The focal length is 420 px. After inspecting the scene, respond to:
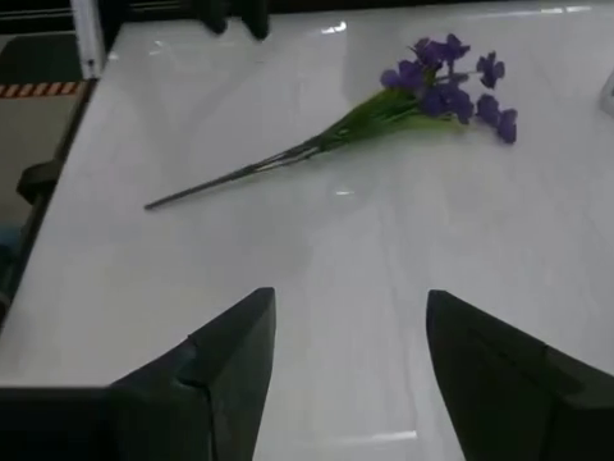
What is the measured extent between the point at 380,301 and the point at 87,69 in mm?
434

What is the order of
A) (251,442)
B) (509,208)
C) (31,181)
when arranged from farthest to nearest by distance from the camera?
(31,181)
(509,208)
(251,442)

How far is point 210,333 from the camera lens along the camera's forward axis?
76 mm

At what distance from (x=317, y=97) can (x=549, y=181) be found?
0.790ft

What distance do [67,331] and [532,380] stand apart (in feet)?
1.058

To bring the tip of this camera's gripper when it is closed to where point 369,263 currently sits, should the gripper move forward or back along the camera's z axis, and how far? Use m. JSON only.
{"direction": "forward", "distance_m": 0.217}

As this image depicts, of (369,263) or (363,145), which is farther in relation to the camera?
(363,145)

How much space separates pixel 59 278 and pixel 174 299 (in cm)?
9.7

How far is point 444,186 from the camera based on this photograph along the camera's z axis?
14.47 inches

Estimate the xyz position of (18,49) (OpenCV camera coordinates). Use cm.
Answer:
(-142.5, -89.5, 205.9)

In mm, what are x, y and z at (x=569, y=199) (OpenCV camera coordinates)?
(230, -27, 354)

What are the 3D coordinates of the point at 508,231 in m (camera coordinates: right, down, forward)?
(0.167, 0.001, 0.338)

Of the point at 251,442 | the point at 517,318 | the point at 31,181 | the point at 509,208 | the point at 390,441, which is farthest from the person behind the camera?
the point at 31,181

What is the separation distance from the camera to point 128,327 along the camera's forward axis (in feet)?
0.994

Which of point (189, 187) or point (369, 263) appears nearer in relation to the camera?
point (369, 263)

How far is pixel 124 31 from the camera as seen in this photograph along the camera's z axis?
0.535 metres

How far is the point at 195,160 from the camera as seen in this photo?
396 millimetres

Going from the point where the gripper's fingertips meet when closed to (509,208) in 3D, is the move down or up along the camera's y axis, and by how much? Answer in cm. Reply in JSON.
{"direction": "up", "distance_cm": 3.8}

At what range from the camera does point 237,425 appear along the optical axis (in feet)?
0.231

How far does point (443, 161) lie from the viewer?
38.4cm

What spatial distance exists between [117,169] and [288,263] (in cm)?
19.6

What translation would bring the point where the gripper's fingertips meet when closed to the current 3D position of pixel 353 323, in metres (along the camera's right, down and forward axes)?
(0.021, 0.048, 0.190)

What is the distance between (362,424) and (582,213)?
0.257 metres

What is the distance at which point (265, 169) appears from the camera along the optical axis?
38.6 cm

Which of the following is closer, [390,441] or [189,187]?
[390,441]

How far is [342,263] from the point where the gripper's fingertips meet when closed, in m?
0.219

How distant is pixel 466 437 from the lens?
0.083m
